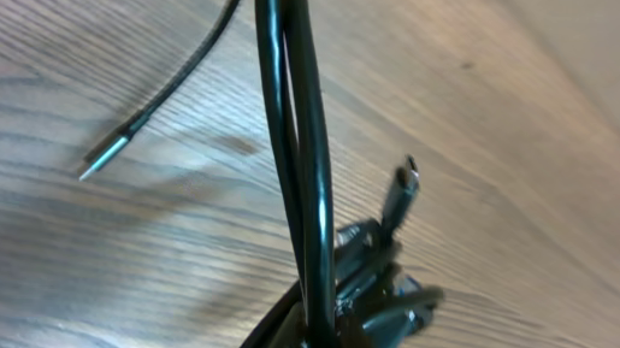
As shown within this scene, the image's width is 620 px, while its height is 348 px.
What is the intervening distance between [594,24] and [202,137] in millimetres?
371

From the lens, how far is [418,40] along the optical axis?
321 mm

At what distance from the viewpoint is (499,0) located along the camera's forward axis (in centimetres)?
35.6

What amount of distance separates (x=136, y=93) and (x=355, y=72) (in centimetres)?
15.3

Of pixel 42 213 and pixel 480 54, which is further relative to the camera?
pixel 480 54

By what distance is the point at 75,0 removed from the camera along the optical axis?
0.223 metres

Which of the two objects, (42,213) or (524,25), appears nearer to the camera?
(42,213)

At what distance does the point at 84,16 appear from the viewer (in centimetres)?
22.5

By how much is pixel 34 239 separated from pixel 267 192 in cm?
13.7

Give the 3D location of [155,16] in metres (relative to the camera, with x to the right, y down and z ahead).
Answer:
(-0.091, -0.094, 0.240)

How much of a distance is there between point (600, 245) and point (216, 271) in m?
0.461

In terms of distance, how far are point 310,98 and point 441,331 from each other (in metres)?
0.337

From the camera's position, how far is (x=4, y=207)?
215 mm

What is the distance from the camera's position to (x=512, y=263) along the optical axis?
1.279ft

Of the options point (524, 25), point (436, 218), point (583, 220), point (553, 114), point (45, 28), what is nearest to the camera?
point (45, 28)

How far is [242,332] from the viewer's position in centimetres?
27.4

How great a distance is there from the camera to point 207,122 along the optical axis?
256mm

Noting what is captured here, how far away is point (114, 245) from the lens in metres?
0.238

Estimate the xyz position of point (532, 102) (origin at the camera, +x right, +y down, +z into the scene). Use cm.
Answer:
(22.5, -7.2, 38.5)

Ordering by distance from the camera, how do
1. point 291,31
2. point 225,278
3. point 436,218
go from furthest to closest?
point 436,218, point 225,278, point 291,31

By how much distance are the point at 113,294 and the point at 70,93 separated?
4.71 inches

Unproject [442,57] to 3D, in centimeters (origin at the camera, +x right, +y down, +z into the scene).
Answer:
(11.4, -10.0, 33.2)

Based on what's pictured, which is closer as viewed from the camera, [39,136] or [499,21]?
[39,136]
